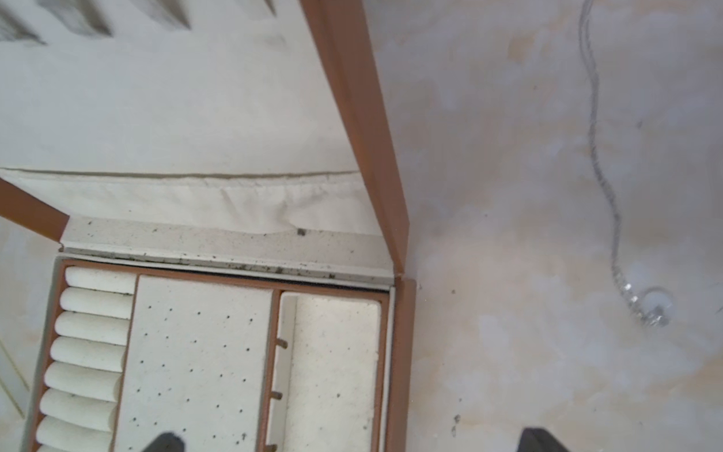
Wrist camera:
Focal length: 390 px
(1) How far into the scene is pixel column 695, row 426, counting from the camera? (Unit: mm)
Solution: 206
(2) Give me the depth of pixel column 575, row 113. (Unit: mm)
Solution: 237
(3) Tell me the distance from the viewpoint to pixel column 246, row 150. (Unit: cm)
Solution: 14.6
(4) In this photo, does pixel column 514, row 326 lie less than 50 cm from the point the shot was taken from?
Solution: Yes
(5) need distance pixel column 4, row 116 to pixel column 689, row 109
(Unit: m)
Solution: 0.334
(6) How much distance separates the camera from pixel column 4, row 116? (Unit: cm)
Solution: 14.4
